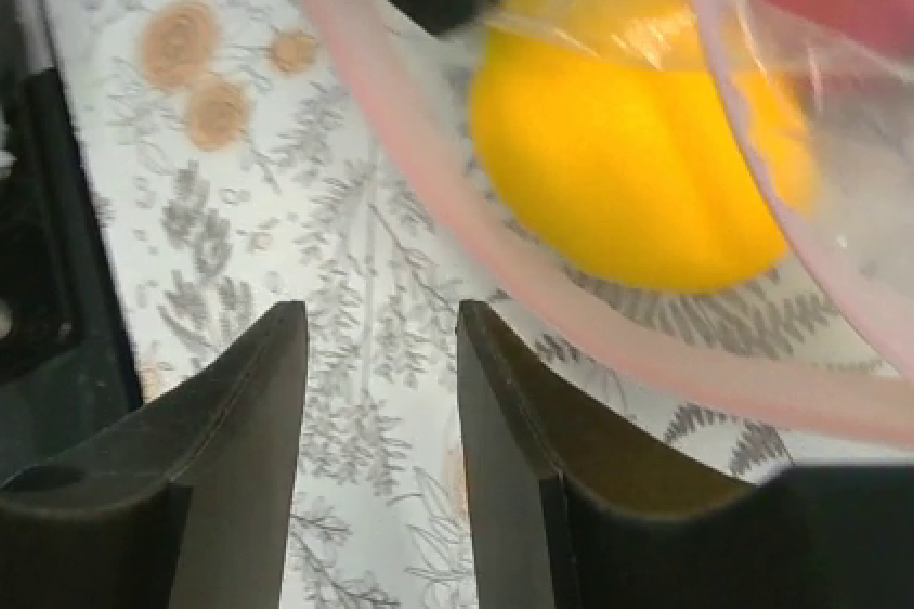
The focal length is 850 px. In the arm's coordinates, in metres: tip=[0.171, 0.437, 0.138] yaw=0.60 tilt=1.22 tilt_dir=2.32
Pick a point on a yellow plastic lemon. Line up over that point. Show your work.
Yellow plastic lemon: pixel (609, 152)
Where the gripper would land: (532, 397)
Error right in the picture ~ 0.037 m
Error up in the picture ~ 0.044 m
Picture right, in the arm's axes = (cos(yaw), sin(yaw)) = (cos(0.60), sin(0.60)) = (0.825, 0.565)
Picture up, in the arm's axes = (-sin(yaw), cos(yaw)) = (-0.565, 0.825)
Move = error right * picture right + error up * picture up = 0.037 * (0.825, 0.565) + 0.044 * (-0.565, 0.825) = (0.006, 0.057) m
Target = tip + move = (0.171, 0.437) + (0.006, 0.057) = (0.177, 0.494) m
Length of the move = sqrt(0.006**2 + 0.057**2) = 0.057 m
Lined up to begin with (within 0.02 m)? 0.057 >= 0.02, so no
